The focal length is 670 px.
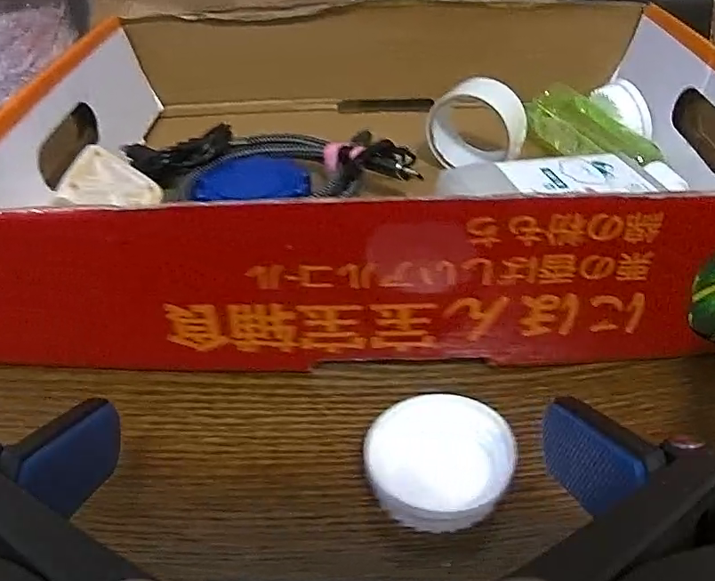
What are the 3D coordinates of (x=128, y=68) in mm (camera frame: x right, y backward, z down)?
(-136, -363, -131)

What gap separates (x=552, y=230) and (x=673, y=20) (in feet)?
0.742

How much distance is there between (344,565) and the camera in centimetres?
16.8

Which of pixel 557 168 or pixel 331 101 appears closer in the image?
pixel 557 168

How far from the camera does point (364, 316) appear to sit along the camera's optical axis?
204 mm

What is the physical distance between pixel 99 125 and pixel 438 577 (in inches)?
10.85

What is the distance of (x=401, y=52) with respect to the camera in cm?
37.6

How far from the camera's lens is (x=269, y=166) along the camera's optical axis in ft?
1.000

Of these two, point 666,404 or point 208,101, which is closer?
point 666,404

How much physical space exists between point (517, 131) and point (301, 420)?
0.180 meters

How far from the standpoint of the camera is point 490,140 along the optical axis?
0.360 meters

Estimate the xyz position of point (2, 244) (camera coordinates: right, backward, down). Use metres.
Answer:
(-0.112, -0.188, -0.013)

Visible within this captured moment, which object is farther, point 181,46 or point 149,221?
point 181,46

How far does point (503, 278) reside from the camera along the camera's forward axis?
0.194 m

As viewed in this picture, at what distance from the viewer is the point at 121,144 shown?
342mm

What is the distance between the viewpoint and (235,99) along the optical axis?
39.6 cm

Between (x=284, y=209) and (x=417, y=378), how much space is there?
7.8 cm

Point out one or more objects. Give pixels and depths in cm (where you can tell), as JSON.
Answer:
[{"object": "red cardboard box", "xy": [248, 287], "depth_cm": 19.7}, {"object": "white round cap", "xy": [439, 474], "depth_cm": 17.3}, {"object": "tape roll", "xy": [475, 123]}]
